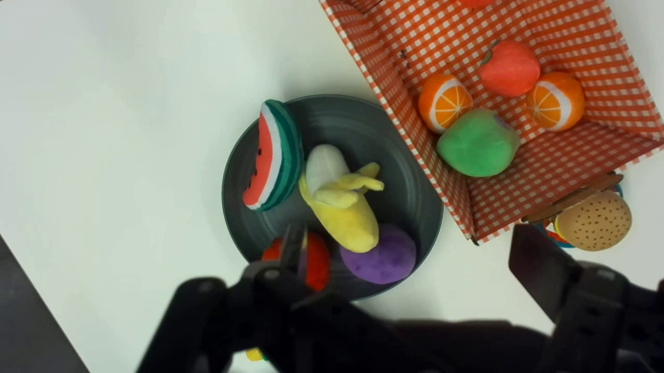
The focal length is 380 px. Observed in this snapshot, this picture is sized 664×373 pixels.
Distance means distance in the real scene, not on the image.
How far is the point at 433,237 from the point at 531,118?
0.533 ft

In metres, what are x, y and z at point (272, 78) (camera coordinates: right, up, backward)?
(-0.069, 0.125, -0.435)

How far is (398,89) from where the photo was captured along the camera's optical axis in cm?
36.6

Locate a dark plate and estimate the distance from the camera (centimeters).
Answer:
(406,176), 43.4 centimeters

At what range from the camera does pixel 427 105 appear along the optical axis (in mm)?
374

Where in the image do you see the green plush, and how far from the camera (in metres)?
(478, 144), 0.344 metres

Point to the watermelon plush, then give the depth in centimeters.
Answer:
[282,156], 37.7 centimeters

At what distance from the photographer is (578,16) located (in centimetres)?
31.2

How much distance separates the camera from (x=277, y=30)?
0.418 metres

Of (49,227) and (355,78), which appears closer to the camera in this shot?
(355,78)

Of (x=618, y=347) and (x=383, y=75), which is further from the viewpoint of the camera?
(x=383, y=75)

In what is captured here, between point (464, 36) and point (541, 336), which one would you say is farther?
point (464, 36)

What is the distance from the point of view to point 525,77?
0.349 m

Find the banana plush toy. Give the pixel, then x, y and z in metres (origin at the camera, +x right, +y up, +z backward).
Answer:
(342, 207), at (0.009, -0.019, -0.360)

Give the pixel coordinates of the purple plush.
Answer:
(384, 259)

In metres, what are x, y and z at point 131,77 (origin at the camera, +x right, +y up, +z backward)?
(-0.239, 0.130, -0.451)

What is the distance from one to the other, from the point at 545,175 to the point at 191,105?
1.287 ft

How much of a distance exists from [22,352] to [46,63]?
3.631ft

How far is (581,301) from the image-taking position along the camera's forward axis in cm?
9.3

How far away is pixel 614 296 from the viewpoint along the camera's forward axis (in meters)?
0.101

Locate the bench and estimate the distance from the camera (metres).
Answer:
(129, 156), 0.485 metres

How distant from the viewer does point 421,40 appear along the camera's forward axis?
1.295 feet

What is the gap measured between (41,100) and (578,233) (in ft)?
2.071
